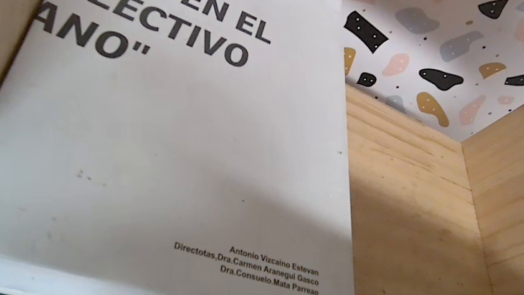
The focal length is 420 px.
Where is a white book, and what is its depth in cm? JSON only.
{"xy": [147, 197], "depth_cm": 15.7}
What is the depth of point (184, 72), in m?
0.191
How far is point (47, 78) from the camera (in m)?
0.160
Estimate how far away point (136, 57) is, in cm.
18.2
